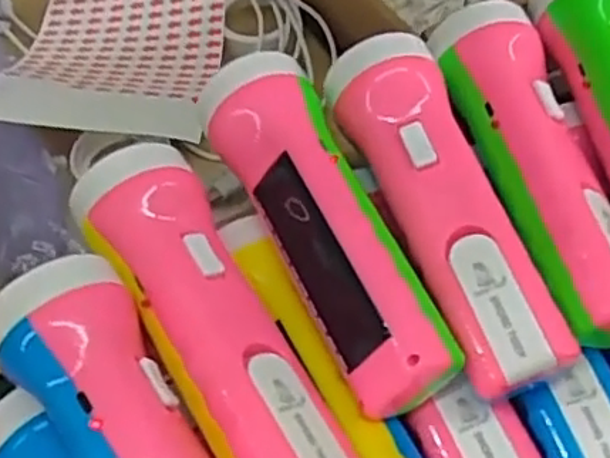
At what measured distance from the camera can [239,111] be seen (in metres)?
0.355

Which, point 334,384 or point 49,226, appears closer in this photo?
point 334,384

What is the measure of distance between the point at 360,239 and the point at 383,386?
0.058 metres

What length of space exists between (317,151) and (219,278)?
6.9 centimetres

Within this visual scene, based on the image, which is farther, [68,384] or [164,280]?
[164,280]

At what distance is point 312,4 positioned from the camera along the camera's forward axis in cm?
48.9

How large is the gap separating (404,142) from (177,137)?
0.470ft

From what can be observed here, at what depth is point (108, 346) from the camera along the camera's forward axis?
0.292 m

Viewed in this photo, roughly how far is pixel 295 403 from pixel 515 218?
0.391ft

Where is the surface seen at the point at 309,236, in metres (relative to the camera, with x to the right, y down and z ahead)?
(0.002, 0.003, 0.349)

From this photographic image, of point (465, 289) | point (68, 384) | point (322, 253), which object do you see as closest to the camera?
point (68, 384)

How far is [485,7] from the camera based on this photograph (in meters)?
0.368

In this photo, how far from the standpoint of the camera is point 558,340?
0.972 ft

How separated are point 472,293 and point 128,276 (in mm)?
133

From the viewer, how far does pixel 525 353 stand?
0.968 feet

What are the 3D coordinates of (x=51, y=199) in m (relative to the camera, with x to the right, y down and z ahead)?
(-0.126, -0.015, 0.408)

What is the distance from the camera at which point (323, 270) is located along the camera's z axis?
1.132 ft

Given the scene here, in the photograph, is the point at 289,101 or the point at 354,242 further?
the point at 289,101

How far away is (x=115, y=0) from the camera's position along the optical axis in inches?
20.57

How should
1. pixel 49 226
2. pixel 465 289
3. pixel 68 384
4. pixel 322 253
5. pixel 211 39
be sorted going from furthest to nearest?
pixel 211 39
pixel 49 226
pixel 322 253
pixel 465 289
pixel 68 384

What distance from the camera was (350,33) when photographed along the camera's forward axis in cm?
46.2

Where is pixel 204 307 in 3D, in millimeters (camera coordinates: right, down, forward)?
(-38, 30, 308)

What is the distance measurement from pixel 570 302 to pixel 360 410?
0.091 meters
